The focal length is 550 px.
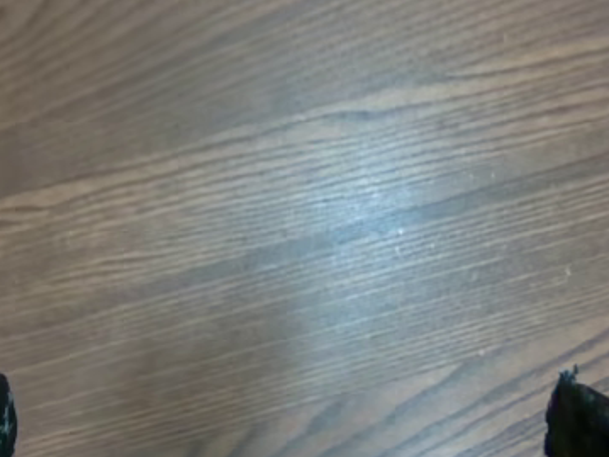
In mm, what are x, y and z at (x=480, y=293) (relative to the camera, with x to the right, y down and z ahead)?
(100, 37, 317)

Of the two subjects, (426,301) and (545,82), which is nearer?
(426,301)

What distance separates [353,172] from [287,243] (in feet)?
0.188

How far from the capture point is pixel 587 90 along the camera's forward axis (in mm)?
337

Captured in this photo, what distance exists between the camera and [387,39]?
0.338 metres

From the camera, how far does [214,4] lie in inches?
13.29

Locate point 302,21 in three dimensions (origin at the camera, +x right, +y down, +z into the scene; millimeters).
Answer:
(-1, -128, 338)

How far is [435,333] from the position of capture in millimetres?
313

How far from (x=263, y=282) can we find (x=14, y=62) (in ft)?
0.670

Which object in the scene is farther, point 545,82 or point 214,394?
point 545,82

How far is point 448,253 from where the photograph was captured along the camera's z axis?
320 millimetres

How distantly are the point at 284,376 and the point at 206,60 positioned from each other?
19.2cm

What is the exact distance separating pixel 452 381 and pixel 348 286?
0.077 metres

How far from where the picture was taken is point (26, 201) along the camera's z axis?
31.6 cm

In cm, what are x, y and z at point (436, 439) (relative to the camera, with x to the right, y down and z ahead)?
(7.2, 11.5, 30.5)

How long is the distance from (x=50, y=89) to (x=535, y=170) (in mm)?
295

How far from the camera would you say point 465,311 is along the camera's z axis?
316 millimetres

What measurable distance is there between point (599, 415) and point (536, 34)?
314mm

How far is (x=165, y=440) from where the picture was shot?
0.985ft

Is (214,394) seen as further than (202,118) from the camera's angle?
No

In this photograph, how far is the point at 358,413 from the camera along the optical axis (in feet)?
1.003
